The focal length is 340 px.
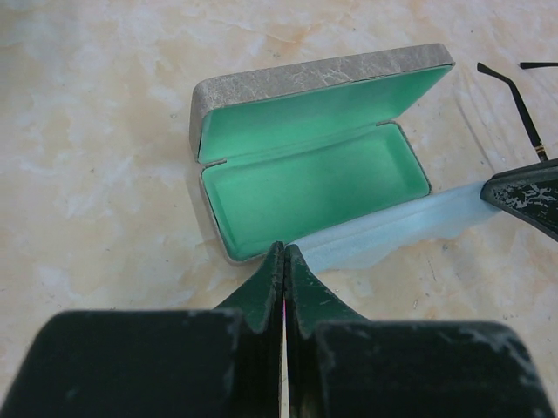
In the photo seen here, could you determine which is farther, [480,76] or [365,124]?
[480,76]

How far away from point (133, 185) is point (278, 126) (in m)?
0.10

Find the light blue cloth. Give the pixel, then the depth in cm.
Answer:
[392, 231], 18.5 cm

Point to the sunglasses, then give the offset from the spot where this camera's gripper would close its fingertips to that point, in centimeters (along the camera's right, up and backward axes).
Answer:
[527,122], offset (19.5, 8.9, -12.0)

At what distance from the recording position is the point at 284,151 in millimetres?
228

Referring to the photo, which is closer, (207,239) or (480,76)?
(207,239)

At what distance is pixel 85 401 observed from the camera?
0.097ft

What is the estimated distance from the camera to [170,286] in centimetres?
20.0

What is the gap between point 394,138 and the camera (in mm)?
266

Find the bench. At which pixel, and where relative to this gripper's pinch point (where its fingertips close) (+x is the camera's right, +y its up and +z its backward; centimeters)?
(96, 174), offset (-11.6, 4.1, -5.9)

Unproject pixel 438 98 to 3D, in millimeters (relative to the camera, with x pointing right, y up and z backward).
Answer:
(142, 101, -308)

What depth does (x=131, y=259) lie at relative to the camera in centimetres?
19.9

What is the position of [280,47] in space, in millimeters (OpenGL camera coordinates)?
(-3, 133, -278)

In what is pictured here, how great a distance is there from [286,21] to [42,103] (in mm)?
196

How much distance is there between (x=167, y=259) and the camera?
0.20 metres

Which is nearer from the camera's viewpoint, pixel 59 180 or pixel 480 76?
pixel 59 180

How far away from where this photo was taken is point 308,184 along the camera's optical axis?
0.24 m

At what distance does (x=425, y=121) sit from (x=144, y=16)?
242 millimetres

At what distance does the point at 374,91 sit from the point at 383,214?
79mm

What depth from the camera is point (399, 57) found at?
189 millimetres

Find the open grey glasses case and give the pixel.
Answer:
(314, 187)
